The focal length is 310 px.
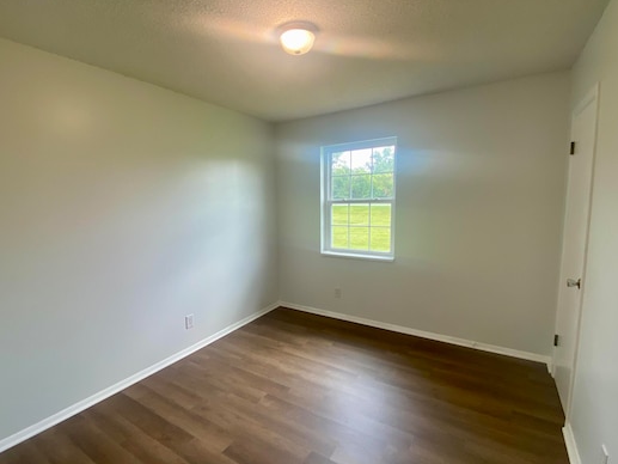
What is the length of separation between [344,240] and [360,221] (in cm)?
30

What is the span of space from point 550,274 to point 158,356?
3.39 m

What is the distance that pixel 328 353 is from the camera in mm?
2948

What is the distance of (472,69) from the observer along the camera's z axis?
8.14 ft

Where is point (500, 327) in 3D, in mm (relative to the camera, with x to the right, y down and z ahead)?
(1712, 861, 2955)

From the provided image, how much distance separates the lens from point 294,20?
1.68 meters

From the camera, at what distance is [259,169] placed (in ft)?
12.3

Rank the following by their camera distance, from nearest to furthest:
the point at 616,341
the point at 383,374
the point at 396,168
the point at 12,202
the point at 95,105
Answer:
the point at 616,341, the point at 12,202, the point at 95,105, the point at 383,374, the point at 396,168

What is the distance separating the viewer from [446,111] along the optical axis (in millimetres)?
3003

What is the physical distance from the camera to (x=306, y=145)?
3.77 meters

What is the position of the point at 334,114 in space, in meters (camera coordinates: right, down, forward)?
(0.26, -1.32, 3.55)

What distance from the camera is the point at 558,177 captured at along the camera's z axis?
2644 mm

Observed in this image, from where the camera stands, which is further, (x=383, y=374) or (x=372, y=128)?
(x=372, y=128)

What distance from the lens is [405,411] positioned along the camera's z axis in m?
2.16

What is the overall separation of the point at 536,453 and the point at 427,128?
256 centimetres

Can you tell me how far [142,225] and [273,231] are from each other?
1816mm

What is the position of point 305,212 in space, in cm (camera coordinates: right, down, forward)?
(-6, -24, 388)

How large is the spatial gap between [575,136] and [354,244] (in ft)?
6.82

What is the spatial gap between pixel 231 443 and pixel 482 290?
97.2 inches

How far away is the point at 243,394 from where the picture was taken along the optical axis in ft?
7.61

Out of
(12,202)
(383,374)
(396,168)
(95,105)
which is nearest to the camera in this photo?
(12,202)

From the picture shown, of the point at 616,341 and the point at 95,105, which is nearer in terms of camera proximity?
the point at 616,341
